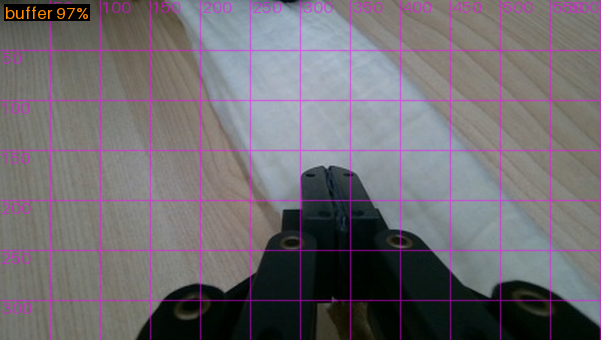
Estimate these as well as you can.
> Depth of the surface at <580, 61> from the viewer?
Measured from the camera, the surface at <580, 61> is 13.9 centimeters away.
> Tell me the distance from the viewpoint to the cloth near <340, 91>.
From where the picture was taken, the cloth near <340, 91> is about 13.8 centimeters away.
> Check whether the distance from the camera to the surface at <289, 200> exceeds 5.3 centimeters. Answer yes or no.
yes
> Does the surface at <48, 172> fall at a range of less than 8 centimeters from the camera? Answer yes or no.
no
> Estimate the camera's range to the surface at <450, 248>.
The distance from the camera to the surface at <450, 248> comes out to 8.9 centimeters.
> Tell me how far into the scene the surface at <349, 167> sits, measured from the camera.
The range from the camera to the surface at <349, 167> is 11.4 centimeters.
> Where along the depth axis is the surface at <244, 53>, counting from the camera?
From where the picture was taken, the surface at <244, 53> is about 15.2 centimeters away.
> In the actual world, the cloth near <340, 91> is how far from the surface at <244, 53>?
Measured in 3D, the distance from the cloth near <340, 91> to the surface at <244, 53> is 5.3 centimeters.
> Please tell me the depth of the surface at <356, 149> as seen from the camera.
From the viewpoint of this photo, the surface at <356, 149> is 12.3 centimeters away.
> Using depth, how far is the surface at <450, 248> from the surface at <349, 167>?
The direct distance between the surface at <450, 248> and the surface at <349, 167> works out to 4.2 centimeters.
